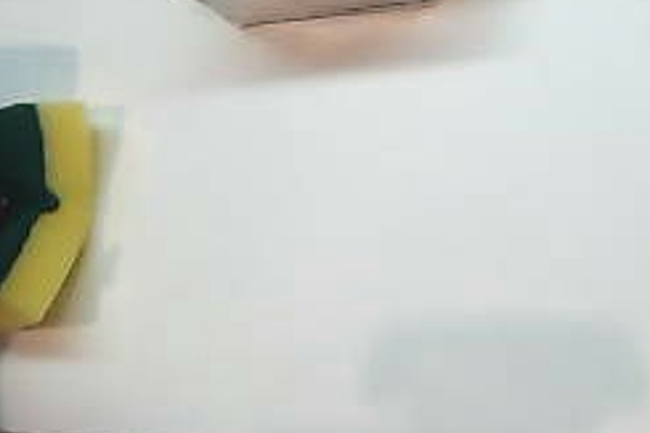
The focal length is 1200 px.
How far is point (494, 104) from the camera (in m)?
0.43
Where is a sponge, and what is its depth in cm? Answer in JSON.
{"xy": [33, 150], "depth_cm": 55.3}
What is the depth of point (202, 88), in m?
0.52
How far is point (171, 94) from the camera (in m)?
0.53
